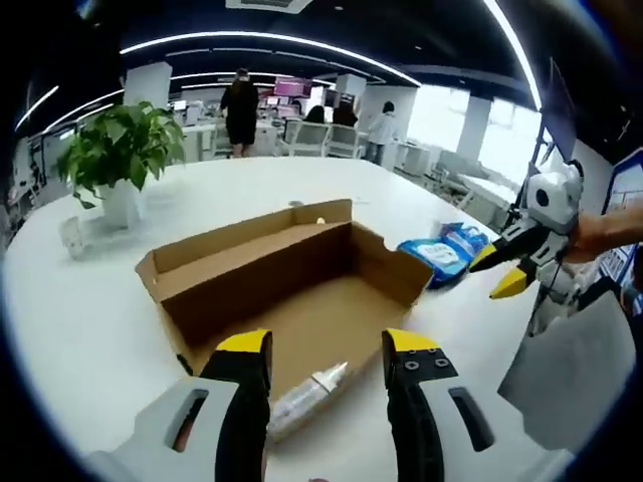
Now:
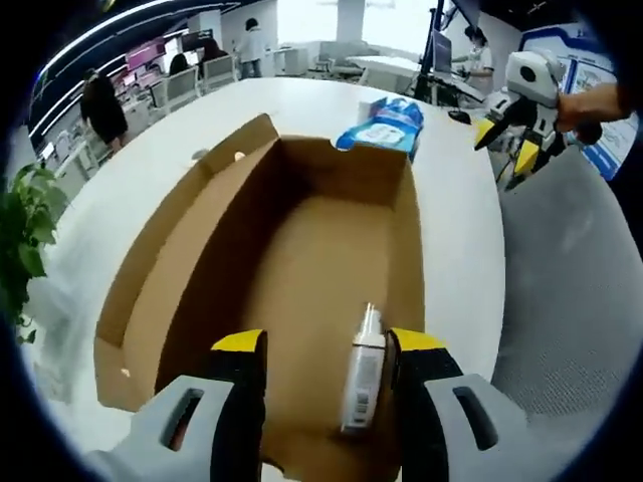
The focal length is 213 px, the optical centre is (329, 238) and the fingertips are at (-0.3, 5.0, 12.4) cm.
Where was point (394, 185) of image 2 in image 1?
[416, 293]
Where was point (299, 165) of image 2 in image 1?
[355, 248]
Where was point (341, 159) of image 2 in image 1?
[384, 256]
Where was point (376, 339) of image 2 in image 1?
[330, 385]
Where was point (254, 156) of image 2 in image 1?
[326, 226]
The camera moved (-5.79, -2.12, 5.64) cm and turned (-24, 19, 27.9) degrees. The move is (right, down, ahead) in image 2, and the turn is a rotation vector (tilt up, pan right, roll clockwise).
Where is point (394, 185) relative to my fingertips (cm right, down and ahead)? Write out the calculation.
Match in image 1: (416, 293)
Lens distortion: too large to triangulate
Depth ≈ 25.1 cm
Right of the camera ≈ 8.1 cm
Down from the camera ≈ -6.7 cm
Offset = (right, down, depth) − fingertips = (8.1, -6.7, 25.1) − (-0.3, 5.0, 12.4) = (8.4, -11.7, 12.7) cm
Between the fingers? no
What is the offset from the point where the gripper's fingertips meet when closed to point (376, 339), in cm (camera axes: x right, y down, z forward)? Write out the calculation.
Match in image 1: (330, 385)
Lens distortion: too large to triangulate
Depth ≈ 15.9 cm
Right of the camera ≈ 3.9 cm
Down from the camera ≈ 8.4 cm
Offset = (right, down, depth) − fingertips = (3.9, 8.4, 15.9) − (-0.3, 5.0, 12.4) = (4.2, 3.4, 3.5) cm
Between the fingers? no
